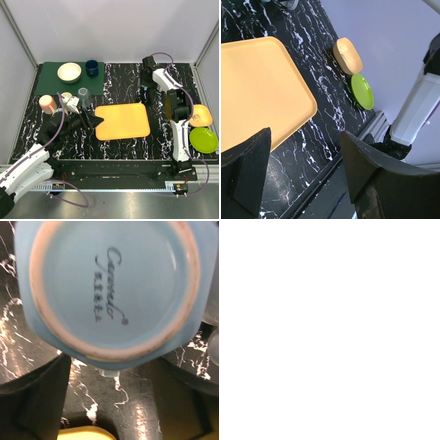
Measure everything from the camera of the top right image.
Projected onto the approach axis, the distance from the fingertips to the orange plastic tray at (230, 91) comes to 6.0 in.
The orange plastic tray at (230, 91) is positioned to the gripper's left.
